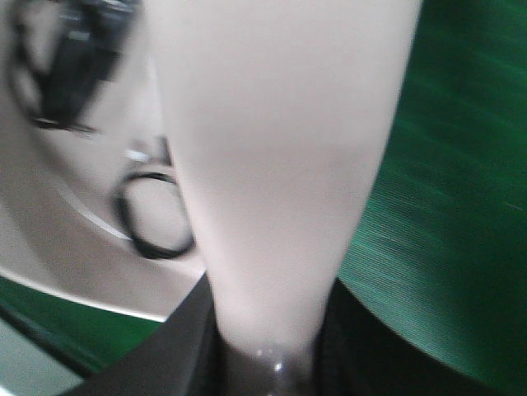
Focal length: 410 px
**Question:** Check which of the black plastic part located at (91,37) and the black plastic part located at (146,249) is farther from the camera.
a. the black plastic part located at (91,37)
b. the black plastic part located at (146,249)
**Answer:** b

